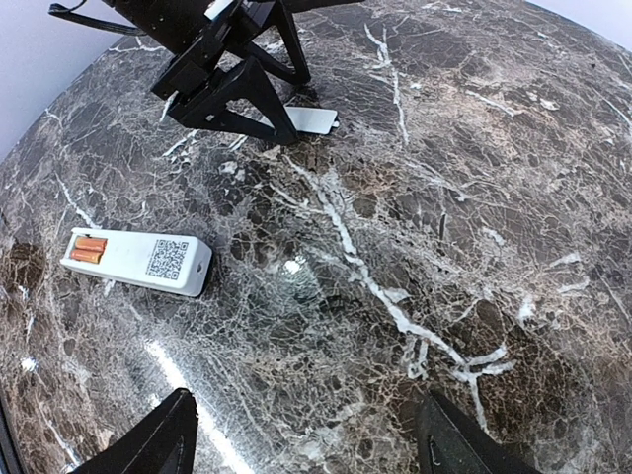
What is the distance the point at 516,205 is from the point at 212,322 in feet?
0.661

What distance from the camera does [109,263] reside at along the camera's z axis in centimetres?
21.9

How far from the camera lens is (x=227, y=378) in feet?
0.600

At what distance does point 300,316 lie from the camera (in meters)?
0.188

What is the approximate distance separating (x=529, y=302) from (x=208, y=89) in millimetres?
220

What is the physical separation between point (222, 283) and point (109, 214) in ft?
0.491

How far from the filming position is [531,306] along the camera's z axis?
0.506ft

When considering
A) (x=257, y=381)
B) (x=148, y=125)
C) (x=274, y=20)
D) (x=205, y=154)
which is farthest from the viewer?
(x=148, y=125)

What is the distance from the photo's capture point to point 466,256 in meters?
0.177

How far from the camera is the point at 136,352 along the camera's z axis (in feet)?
0.675

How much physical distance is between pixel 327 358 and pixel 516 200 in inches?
5.82

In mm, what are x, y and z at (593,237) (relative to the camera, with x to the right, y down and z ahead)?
(177, 0, 156)

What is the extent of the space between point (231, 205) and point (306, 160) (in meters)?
0.062

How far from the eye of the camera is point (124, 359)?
0.674ft

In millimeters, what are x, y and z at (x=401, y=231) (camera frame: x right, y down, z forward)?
(56, -4, 194)

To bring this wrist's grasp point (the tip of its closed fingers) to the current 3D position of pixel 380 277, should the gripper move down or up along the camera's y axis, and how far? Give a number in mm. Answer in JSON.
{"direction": "up", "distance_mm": 29}

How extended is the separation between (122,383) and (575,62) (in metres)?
0.456

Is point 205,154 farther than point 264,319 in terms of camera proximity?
Yes

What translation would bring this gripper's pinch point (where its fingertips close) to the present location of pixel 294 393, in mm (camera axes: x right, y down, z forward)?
(-7, 32, 76)

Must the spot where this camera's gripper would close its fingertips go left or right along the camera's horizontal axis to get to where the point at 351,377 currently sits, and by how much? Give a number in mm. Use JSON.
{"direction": "right", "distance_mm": 23}

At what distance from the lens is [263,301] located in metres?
0.198

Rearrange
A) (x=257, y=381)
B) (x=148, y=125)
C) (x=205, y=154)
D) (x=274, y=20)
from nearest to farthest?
(x=257, y=381), (x=274, y=20), (x=205, y=154), (x=148, y=125)

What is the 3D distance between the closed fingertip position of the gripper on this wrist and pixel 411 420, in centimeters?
8.6

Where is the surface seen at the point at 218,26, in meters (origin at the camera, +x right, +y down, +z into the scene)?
(-0.048, -0.116, 0.158)

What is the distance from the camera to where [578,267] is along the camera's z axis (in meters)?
0.153

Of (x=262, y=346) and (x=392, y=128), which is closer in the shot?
(x=262, y=346)

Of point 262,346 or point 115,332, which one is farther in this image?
point 115,332
